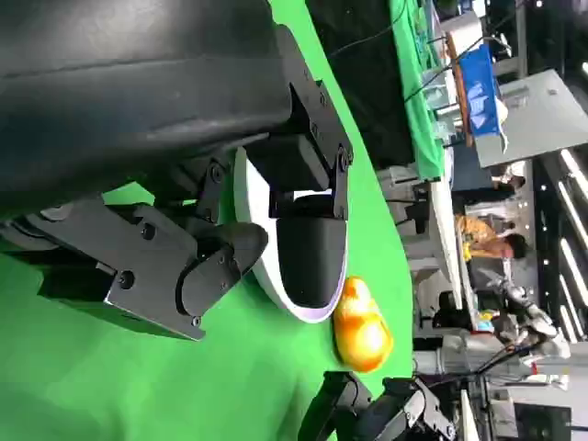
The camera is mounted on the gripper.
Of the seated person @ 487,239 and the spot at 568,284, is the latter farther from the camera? yes
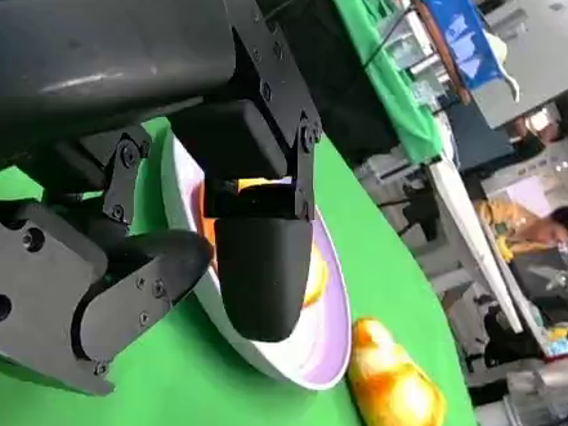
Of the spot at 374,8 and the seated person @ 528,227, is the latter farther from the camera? yes
